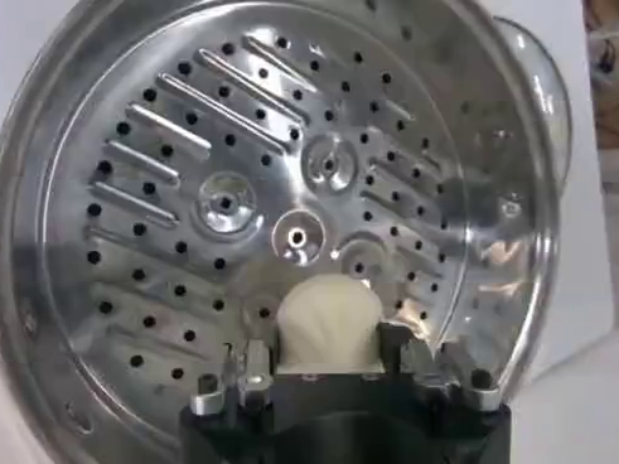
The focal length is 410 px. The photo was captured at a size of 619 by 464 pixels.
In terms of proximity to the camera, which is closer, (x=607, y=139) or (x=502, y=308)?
(x=502, y=308)

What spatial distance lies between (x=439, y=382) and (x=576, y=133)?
1.940 ft

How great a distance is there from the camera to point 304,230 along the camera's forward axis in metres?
0.264

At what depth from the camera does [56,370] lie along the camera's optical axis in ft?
0.583

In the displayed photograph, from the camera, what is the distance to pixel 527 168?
25.7cm

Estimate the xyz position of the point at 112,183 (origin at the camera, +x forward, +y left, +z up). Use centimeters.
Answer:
(21.7, 10.4, 2.6)

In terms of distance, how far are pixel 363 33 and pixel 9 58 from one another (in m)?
0.273

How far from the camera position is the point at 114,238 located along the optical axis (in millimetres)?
220

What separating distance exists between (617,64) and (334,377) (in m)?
2.098

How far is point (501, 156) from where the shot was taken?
27.2cm

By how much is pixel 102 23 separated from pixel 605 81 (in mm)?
1972

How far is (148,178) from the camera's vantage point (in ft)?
0.736

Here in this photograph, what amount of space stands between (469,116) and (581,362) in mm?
492

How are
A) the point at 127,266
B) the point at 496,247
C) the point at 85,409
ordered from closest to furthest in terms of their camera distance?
the point at 85,409 → the point at 127,266 → the point at 496,247

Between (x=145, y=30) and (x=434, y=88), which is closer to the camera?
(x=145, y=30)

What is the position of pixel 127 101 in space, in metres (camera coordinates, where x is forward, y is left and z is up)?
(0.215, 0.095, 0.068)

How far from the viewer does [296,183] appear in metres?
0.259

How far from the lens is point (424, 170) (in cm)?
29.7

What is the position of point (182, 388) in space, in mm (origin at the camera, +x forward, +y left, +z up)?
(239, 75, -92)

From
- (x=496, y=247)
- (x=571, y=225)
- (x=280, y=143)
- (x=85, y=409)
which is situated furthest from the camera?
(x=571, y=225)

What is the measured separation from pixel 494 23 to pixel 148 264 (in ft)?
0.760

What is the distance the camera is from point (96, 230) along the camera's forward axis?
0.708 ft
